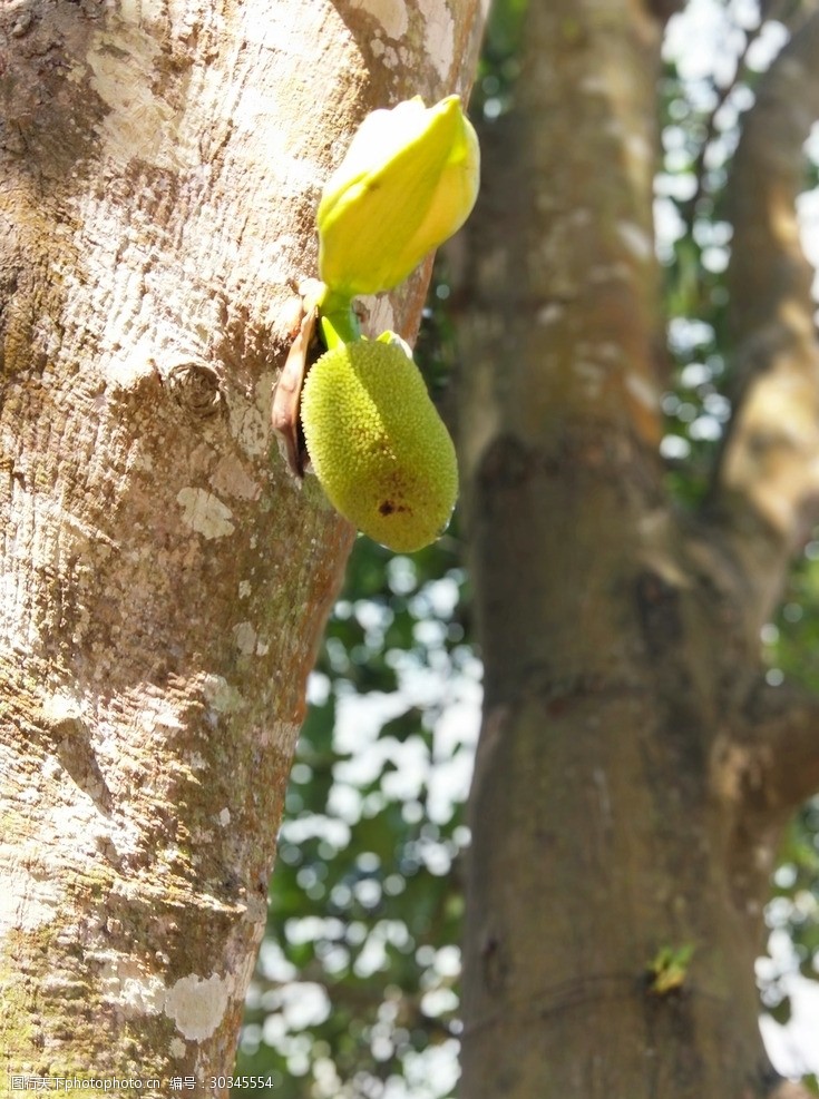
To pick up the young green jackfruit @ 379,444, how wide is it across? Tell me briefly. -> 54 millimeters
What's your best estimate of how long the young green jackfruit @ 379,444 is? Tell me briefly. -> About 88 millimeters.
